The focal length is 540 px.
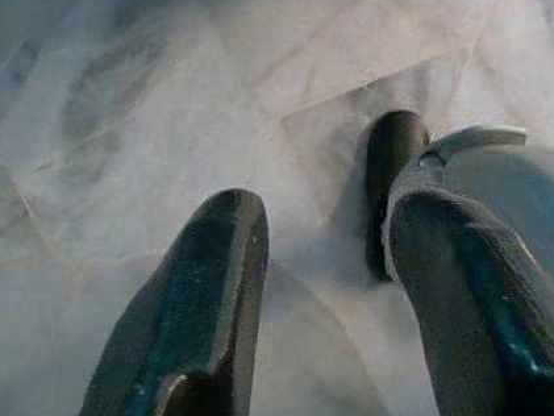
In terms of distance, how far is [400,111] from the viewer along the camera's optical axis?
608 mm

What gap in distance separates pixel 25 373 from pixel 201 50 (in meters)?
0.460

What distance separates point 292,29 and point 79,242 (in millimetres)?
366

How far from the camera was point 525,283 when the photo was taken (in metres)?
0.065

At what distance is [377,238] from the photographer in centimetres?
62.6

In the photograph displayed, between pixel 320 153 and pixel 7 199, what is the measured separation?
39.2cm

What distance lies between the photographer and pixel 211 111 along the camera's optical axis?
0.635m

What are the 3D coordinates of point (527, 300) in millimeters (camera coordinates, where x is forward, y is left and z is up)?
(63, -30, -11)

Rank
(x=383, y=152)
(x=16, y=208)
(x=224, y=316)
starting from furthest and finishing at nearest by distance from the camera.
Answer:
1. (x=16, y=208)
2. (x=383, y=152)
3. (x=224, y=316)

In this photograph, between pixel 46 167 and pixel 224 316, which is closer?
pixel 224 316

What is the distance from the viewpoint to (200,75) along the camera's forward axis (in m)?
0.632

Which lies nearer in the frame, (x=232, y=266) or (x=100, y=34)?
(x=232, y=266)

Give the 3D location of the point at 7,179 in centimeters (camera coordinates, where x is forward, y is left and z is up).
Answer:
(67.3, 33.3, 3.6)

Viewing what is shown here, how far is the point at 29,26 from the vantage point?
64.8 centimetres

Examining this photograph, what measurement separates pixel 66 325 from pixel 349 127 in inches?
16.76

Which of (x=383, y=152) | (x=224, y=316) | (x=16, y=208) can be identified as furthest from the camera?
(x=16, y=208)

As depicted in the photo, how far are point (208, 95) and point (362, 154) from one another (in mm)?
195

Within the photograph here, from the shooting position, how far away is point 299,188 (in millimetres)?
633

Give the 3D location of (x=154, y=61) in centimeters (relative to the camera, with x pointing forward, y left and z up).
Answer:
(63.6, 14.6, 17.6)

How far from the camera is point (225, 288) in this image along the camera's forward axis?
0.220ft

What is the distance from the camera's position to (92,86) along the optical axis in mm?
648

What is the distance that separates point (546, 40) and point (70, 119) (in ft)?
1.868

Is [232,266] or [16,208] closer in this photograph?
[232,266]
